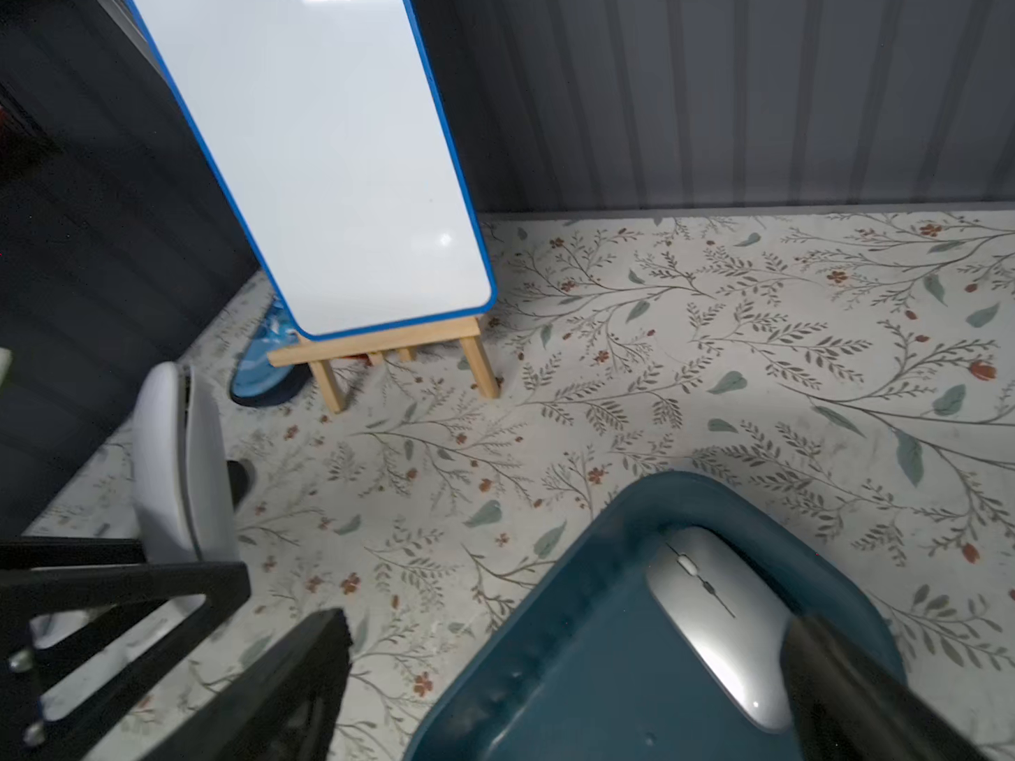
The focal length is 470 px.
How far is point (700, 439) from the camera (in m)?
0.372
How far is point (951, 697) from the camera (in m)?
0.247
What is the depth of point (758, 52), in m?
0.422
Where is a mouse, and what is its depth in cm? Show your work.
Pixel: (727, 613)
Edges: (697, 655), (775, 594)
Apparent size = √((775 - 697)² + (655 - 594)²) = 99 px
True size ≈ 5.7 cm
Depth = focal length × true size / apparent size = 470 × 5.7 / 99 = 27.1 cm
